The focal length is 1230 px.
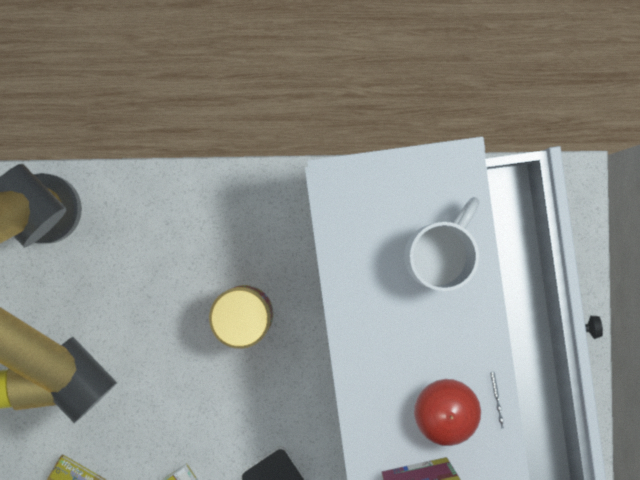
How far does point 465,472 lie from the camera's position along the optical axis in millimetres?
1327

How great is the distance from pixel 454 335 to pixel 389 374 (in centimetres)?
8.2

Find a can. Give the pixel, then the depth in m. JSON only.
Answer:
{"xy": [241, 316], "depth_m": 1.484}

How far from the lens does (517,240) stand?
1.452m

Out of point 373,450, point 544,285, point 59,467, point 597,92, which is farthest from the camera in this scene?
point 597,92

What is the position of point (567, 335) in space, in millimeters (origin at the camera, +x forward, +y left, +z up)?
(1364, -274, -106)

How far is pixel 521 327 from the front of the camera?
145.1 cm

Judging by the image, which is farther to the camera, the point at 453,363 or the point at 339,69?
the point at 339,69

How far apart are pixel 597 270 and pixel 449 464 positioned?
1.415ft

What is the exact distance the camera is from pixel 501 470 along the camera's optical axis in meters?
1.327

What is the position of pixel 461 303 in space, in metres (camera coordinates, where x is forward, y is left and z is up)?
(1.329, -0.152, -0.068)

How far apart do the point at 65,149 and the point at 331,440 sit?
1164mm

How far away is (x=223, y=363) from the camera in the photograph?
159.3 cm

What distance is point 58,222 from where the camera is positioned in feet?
5.116

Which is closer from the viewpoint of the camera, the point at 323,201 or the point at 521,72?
the point at 323,201

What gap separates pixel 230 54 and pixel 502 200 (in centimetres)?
119.3

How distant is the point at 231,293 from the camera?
148.4 cm

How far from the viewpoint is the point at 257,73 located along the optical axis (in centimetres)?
252.6
